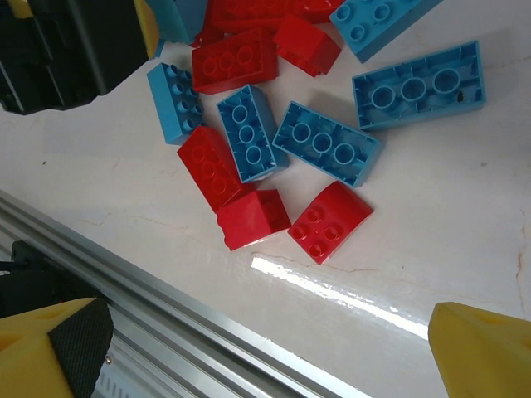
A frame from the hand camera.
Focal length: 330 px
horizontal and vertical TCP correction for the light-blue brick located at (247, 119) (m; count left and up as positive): (0.015, 0.018)
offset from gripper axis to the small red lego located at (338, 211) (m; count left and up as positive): (-0.044, -0.027)
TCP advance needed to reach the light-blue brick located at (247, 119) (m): 0.165
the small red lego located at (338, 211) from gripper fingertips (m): 0.123
